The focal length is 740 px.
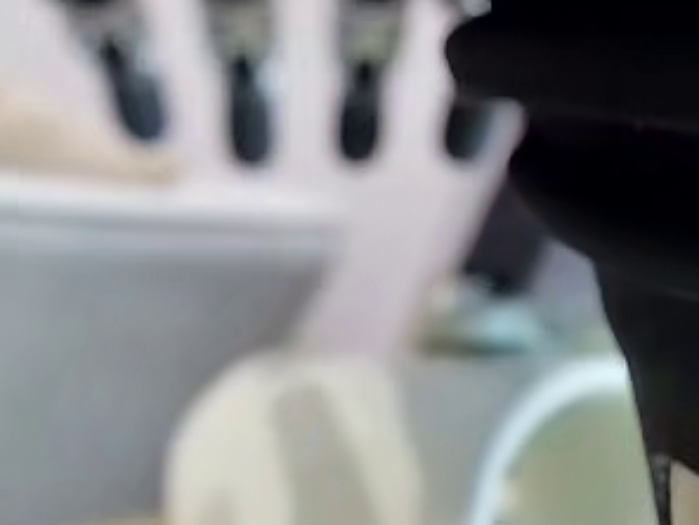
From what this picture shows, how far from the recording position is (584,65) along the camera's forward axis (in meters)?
0.07

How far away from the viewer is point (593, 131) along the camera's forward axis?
0.08m

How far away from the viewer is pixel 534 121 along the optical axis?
83 millimetres

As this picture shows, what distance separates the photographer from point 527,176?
0.08 meters

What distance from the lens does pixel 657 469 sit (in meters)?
0.09
